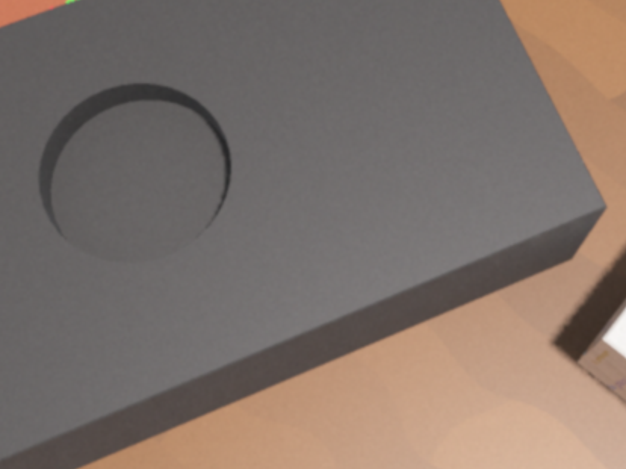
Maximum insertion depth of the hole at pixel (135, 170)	1.2 centimeters
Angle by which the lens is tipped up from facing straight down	17 deg
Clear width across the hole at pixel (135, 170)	5.3 centimeters
